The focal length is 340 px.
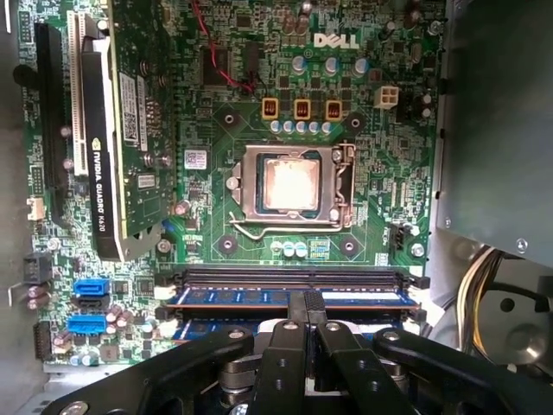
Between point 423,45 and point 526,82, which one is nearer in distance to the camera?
point 526,82

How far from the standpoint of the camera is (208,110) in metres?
0.200

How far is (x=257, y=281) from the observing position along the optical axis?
0.208m

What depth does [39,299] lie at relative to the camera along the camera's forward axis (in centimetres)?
20.3

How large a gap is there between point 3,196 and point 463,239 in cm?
27.7

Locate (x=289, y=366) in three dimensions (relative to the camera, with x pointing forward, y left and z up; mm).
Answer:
(91, -3, -41)

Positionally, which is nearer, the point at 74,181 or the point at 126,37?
the point at 126,37

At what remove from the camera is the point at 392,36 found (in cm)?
19.8

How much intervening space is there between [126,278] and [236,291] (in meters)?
0.072

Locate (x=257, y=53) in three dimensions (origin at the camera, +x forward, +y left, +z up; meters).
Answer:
(0.194, 0.011, 0.090)

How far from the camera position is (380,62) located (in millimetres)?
199

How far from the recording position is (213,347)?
104mm

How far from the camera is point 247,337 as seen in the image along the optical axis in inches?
4.38

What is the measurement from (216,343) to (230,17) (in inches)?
6.92

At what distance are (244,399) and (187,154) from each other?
0.461 ft

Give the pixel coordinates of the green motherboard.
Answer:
[215, 129]

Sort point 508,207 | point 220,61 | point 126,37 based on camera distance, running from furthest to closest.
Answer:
point 220,61, point 508,207, point 126,37

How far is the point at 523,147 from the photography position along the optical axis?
5.82 inches
